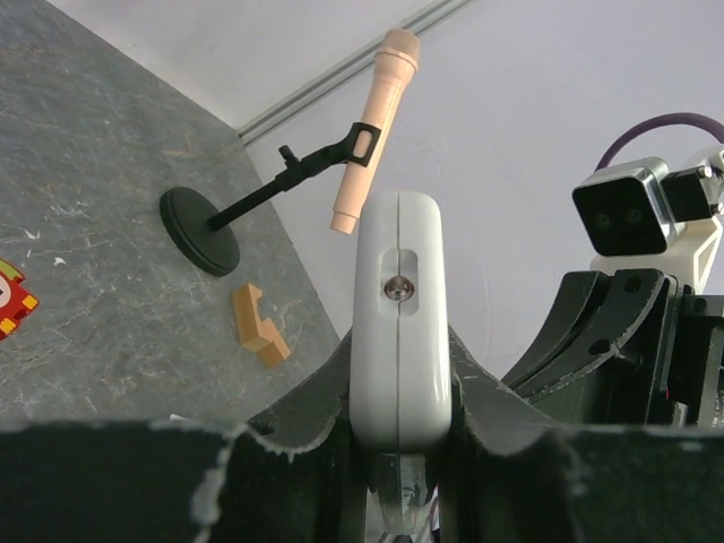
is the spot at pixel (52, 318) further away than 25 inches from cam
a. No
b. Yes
a.
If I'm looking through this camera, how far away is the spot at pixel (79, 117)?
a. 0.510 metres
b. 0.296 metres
a.
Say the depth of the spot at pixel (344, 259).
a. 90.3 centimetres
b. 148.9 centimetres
a.
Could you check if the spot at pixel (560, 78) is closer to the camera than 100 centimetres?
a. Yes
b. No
a.
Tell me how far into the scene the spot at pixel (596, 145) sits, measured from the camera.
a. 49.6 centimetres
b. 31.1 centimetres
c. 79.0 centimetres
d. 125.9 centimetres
c.
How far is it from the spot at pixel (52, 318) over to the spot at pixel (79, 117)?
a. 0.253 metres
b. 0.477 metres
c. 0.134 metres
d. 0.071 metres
a.
